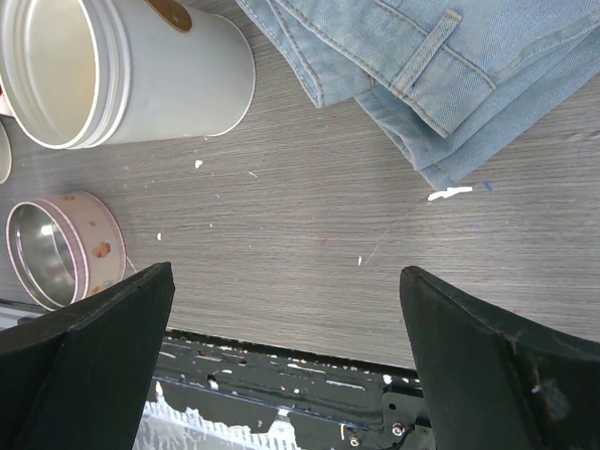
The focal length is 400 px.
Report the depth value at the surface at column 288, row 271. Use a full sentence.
The surface at column 288, row 271 appears at a camera distance of 37.2 cm.
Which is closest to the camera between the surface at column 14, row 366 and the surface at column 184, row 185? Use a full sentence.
Between the surface at column 14, row 366 and the surface at column 184, row 185, the one more in the foreground is the surface at column 14, row 366.
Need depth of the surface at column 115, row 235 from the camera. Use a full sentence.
The scene depth at the surface at column 115, row 235 is 46.4 cm.
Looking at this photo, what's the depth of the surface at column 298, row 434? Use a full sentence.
The estimated depth of the surface at column 298, row 434 from the camera is 41.2 cm.
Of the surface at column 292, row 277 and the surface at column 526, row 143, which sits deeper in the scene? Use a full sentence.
Between the surface at column 292, row 277 and the surface at column 526, row 143, the object deeper in the scene is the surface at column 292, row 277.
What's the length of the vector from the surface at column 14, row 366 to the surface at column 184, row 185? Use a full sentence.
A straight line from the surface at column 14, row 366 to the surface at column 184, row 185 would be 35.5 cm long.
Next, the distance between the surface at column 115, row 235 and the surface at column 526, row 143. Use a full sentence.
The vector from the surface at column 115, row 235 to the surface at column 526, row 143 has a length of 42.6 cm.
